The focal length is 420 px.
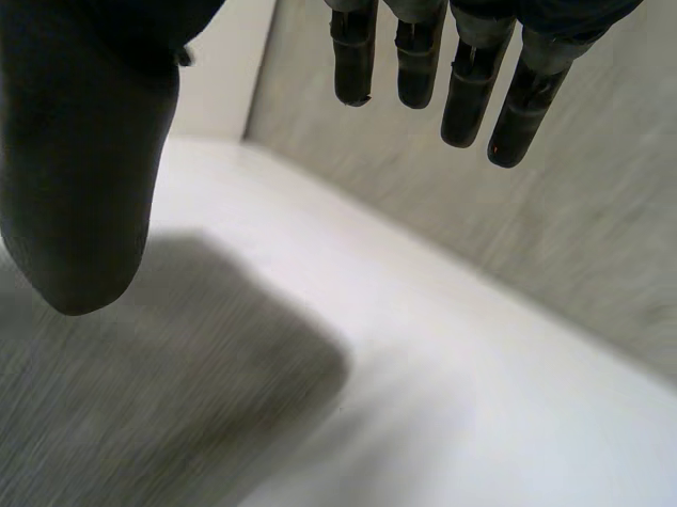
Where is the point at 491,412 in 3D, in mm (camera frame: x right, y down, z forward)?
(137, 142, 375)

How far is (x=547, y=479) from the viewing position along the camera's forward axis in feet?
1.069

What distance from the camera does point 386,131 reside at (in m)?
0.707

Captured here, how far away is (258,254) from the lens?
0.502 meters

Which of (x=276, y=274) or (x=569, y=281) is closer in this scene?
(x=276, y=274)

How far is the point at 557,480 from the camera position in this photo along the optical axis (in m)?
0.328

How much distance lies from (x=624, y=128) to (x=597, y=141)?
3.0 cm

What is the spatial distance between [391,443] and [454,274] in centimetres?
34.3

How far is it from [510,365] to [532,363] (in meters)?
0.033

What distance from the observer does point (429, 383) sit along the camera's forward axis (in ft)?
1.268

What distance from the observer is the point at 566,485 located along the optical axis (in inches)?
12.88

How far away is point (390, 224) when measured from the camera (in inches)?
28.01

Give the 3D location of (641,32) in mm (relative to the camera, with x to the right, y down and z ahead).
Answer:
(353, -258, 487)

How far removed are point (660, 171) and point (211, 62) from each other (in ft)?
2.338

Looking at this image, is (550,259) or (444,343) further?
(550,259)

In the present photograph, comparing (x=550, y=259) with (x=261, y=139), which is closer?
(x=550, y=259)

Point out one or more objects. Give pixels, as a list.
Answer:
- towel [137,393]

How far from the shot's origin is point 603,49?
0.510 m
